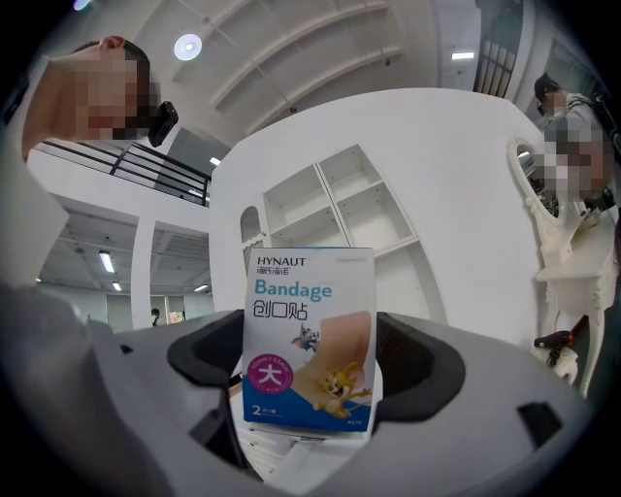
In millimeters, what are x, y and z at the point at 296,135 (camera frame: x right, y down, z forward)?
(-145, -1137, 1332)

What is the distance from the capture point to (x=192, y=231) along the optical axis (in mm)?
1805

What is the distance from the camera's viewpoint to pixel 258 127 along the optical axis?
3846mm

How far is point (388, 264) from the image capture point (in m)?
0.795

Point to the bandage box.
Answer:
(308,336)

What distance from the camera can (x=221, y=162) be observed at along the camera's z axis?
7.192 ft

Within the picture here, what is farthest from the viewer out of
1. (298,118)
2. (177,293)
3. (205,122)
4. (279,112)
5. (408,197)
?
(177,293)

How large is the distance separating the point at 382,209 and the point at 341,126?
885 millimetres

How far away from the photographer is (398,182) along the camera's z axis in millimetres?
804

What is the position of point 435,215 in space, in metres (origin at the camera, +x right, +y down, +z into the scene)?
(0.714, -0.157, 0.679)

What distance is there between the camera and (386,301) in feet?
2.500

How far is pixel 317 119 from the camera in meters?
1.245

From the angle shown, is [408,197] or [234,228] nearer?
[408,197]

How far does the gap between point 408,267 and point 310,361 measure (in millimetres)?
881

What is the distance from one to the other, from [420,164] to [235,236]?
1769 mm

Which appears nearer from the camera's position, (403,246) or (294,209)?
(403,246)

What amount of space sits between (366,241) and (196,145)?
470.6cm

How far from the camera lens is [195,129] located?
232.5cm
